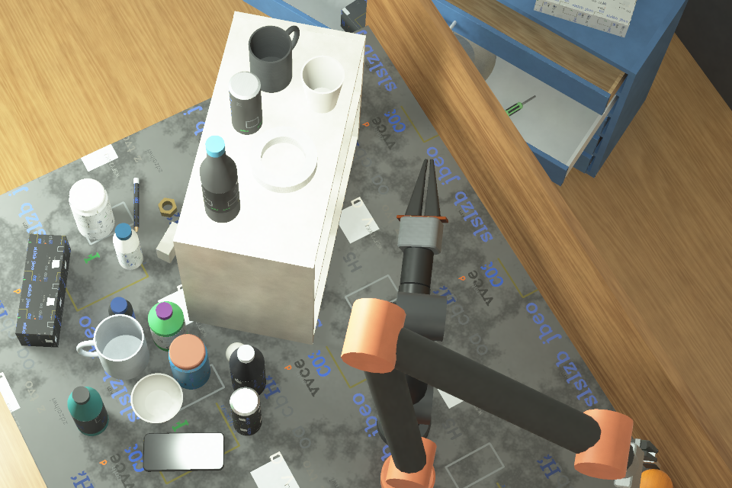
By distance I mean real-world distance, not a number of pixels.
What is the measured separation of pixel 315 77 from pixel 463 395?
0.728 metres

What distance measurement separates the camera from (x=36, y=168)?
3.660m

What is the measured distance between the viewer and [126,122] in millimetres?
3720

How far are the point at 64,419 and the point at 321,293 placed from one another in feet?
1.741

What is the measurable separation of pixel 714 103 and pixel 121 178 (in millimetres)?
1626

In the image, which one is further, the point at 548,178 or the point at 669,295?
the point at 669,295

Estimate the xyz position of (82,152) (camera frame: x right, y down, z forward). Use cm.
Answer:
(-69.6, -22.4, 368.2)

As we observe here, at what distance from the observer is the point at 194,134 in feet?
9.816

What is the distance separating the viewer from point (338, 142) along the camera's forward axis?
257.2 cm

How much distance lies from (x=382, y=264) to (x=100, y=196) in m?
0.552

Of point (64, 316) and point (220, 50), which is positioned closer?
point (64, 316)

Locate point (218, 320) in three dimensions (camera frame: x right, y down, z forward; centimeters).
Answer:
(-27.6, 14.3, 280.3)

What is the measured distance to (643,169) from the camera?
146.51 inches

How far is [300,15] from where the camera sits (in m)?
3.401

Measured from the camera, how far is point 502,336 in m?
2.846

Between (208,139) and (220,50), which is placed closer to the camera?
(208,139)

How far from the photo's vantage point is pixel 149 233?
2903 millimetres
